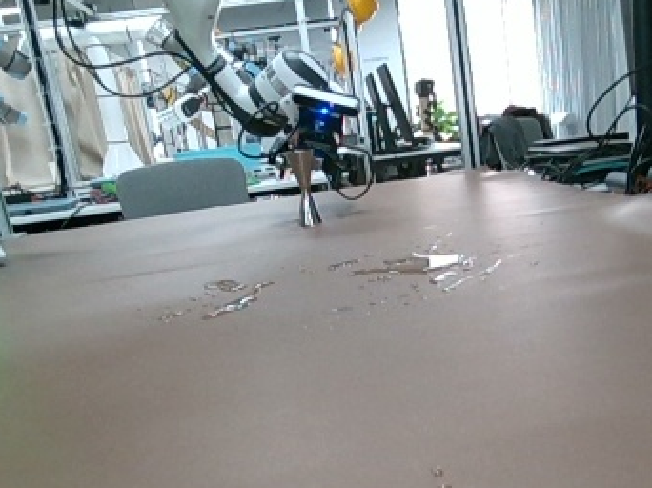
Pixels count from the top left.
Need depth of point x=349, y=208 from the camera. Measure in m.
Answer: About 1.388 m from the camera.
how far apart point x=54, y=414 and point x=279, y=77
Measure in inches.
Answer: About 35.2 in, straight-line.
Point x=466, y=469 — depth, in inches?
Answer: The camera is 11.0 in from point x=466, y=469.
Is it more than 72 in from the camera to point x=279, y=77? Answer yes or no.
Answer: No
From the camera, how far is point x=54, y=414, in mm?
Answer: About 439 mm.
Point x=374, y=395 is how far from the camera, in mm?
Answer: Around 381 mm.
